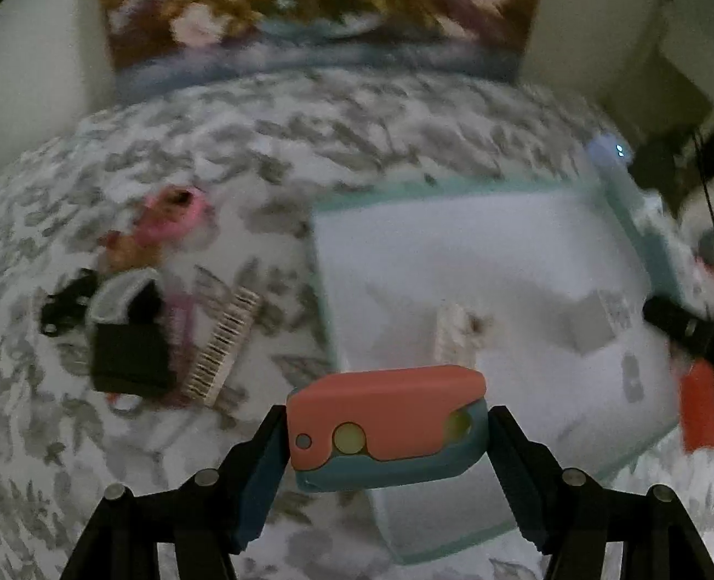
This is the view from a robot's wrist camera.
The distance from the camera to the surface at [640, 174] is 10.4 in.
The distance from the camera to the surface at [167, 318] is 8.4 in.
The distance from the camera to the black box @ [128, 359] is 6.6 in.
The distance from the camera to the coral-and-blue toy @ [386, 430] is 3.9 in.
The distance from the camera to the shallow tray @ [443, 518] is 6.4 in.
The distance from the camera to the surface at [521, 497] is 2.7 in.
